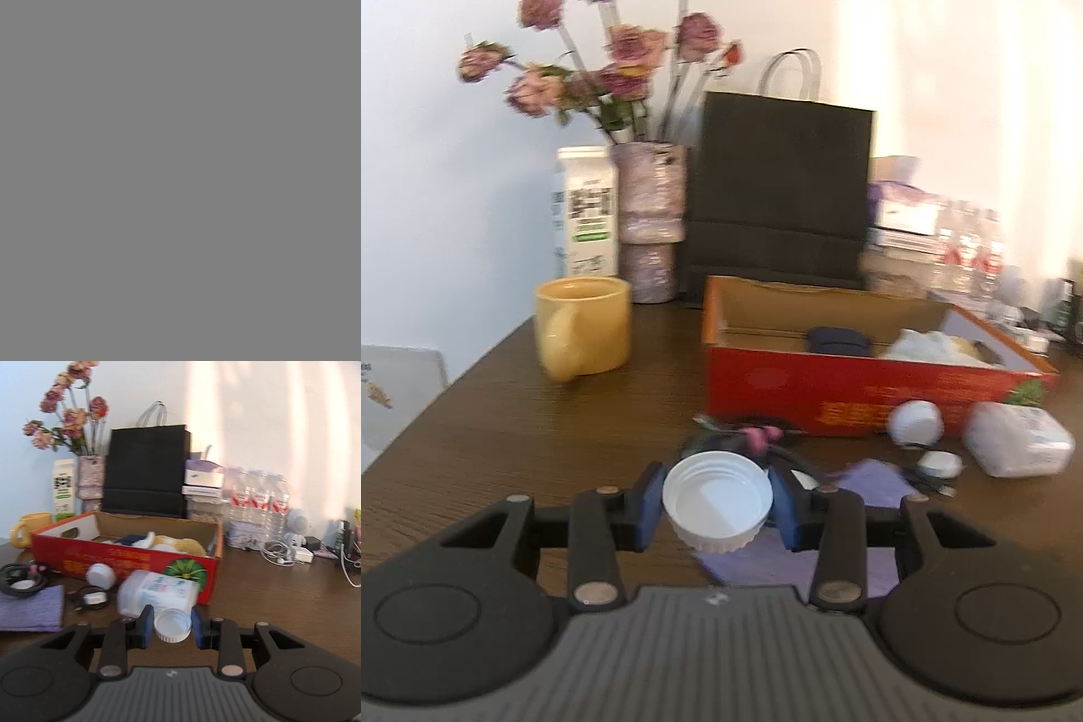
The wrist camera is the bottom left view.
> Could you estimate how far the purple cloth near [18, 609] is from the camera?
0.196 m
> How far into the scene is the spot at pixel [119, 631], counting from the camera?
0.077 m
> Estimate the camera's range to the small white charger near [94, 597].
0.247 m
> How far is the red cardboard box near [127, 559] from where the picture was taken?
0.278 m
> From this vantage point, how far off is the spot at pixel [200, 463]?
0.519 m
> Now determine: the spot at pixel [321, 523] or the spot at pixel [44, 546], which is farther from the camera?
the spot at pixel [321, 523]
